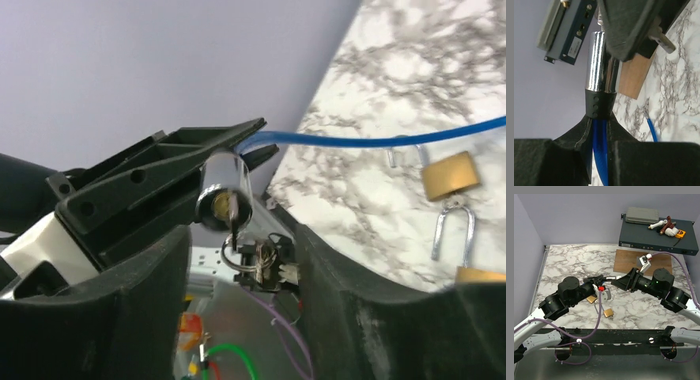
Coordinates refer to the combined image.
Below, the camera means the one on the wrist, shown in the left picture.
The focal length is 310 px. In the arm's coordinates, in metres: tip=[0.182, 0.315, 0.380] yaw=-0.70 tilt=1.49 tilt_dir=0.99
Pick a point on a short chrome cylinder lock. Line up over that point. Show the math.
Short chrome cylinder lock: at (224, 188)
Where the gripper would land: (242, 232)
Gap right in the image ≈ 0.021 m, after correcting for the viewing angle (in raw pixels, the point is left of the landing spot)
Gap up in the image ≈ 0.006 m
Image right, in the arm's axes = (cos(yaw), sin(yaw)) = (cos(-0.70), sin(-0.70)) = (0.765, -0.644)
Image up, in the arm's axes = (-sin(yaw), cos(yaw)) = (0.644, 0.765)
Move = gap right * image right + gap up * image up = 0.021 * (0.765, -0.644) + 0.006 * (0.644, 0.765) = (0.020, -0.009) m
New position = tip + move = (0.182, 0.315) + (0.020, -0.009) = (0.202, 0.306) m
Distance to move = sqrt(0.020^2 + (-0.009)^2) = 0.022 m
Lined up before the move (within 0.02 m)? 0.022 >= 0.02, so no
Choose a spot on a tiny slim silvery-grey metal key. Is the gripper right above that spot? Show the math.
Tiny slim silvery-grey metal key: at (232, 220)
Where the gripper would land: (242, 232)
Gap right in the image ≈ 0.016 m, after correcting for the viewing angle (in raw pixels, the point is left of the landing spot)
Gap up in the image ≈ -0.004 m
Image right, in the arm's axes = (cos(yaw), sin(yaw)) = (cos(-0.70), sin(-0.70)) = (0.765, -0.644)
Image up, in the arm's axes = (-sin(yaw), cos(yaw)) = (0.644, 0.765)
Move = gap right * image right + gap up * image up = 0.016 * (0.765, -0.644) + (-0.004) * (0.644, 0.765) = (0.010, -0.013) m
New position = tip + move = (0.182, 0.315) + (0.010, -0.013) = (0.192, 0.302) m
Distance to move = sqrt(0.010^2 + (-0.013)^2) = 0.016 m
Lined up (within 0.02 m)? 0.016 < 0.02, so yes
